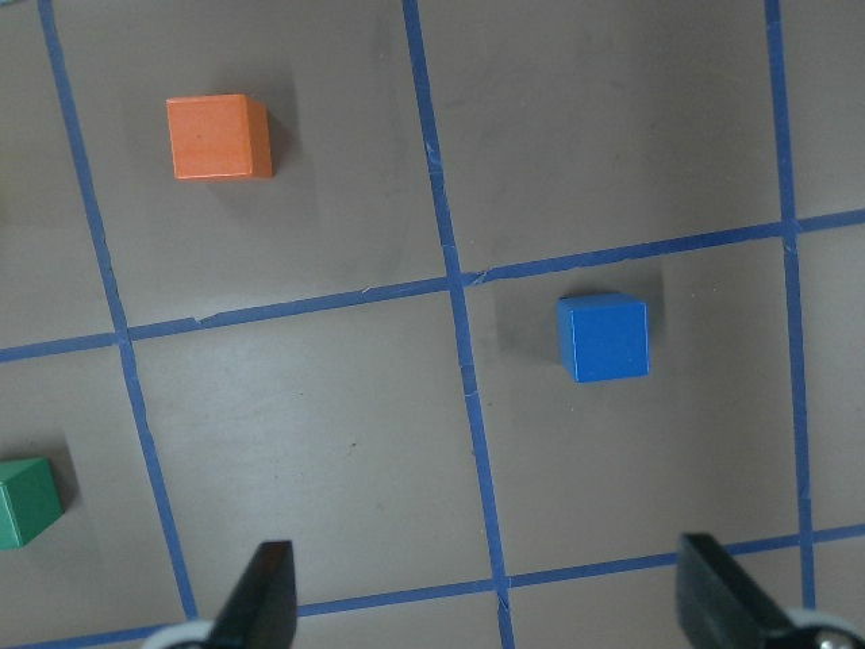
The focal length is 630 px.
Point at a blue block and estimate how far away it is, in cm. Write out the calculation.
Pixel: (602, 327)
Opposite edges: (600, 295), (608, 379)
Apparent size = √((608 - 600)² + (379 - 295)²) = 84 px
Physical size ≈ 5.6 cm
Distance = focal length · physical size / apparent size = 630 · 5.6 / 84 = 42.0 cm
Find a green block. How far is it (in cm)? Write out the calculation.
Pixel: (31, 507)
Opposite edges: (31, 459), (31, 540)
Apparent size = 540 - 459 = 81 px
Physical size ≈ 5.8 cm
Distance = focal length · physical size / apparent size = 630 · 5.8 / 81 = 45.1 cm
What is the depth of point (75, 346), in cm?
46.1
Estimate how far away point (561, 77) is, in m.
0.42
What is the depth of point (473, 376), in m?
0.46
